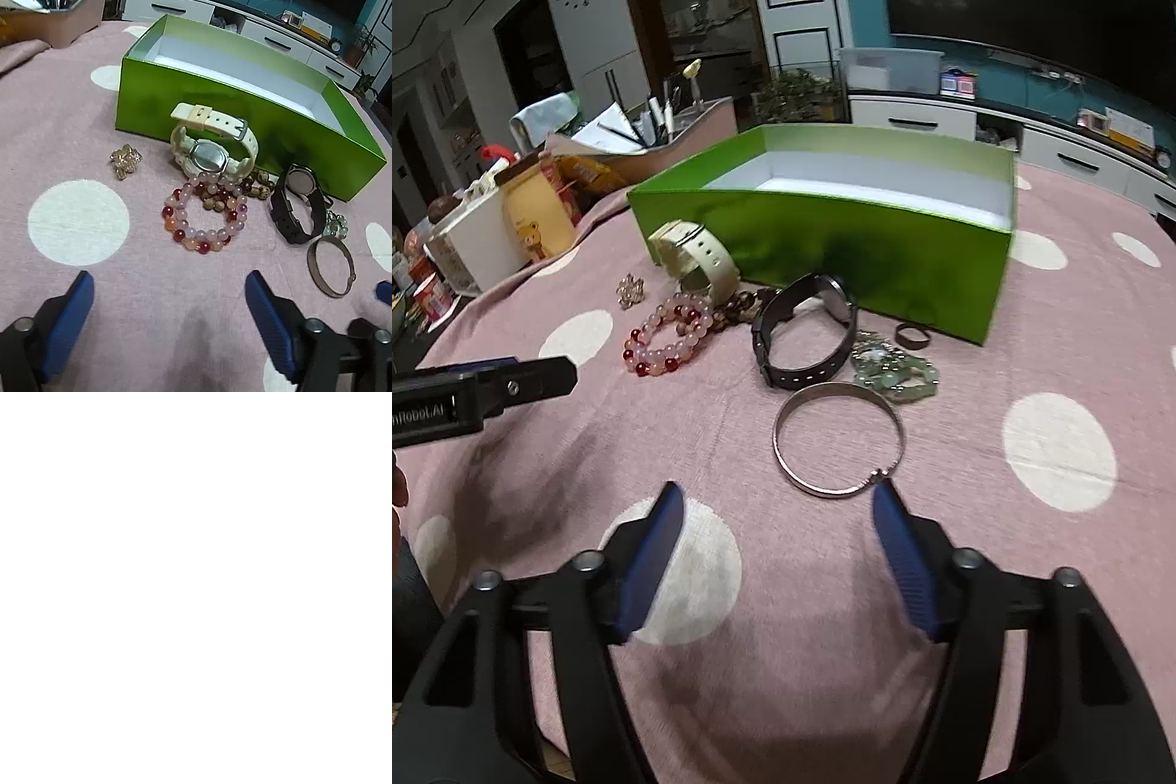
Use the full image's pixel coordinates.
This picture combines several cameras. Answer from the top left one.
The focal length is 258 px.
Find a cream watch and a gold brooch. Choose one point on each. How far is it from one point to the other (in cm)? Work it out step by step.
Cream watch: at (213, 146), depth ≈ 21.4 cm
Gold brooch: at (126, 161), depth ≈ 19.2 cm
Difference in the image plane ≈ 7.2 cm
Depth difference = 21.4 - 19.2 = 2.2 cm
Straight-line distance = sqrt(difference in the image plane^2 + depth difference^2) = sqrt(7.2^2 + 2.2^2) = 7.5 cm
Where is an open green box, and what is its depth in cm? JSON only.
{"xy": [280, 131], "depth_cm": 20.2}
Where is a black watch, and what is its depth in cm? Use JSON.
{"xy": [298, 205], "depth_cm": 22.9}
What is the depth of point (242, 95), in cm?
18.2
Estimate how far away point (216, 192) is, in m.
0.202
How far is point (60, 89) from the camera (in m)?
0.252
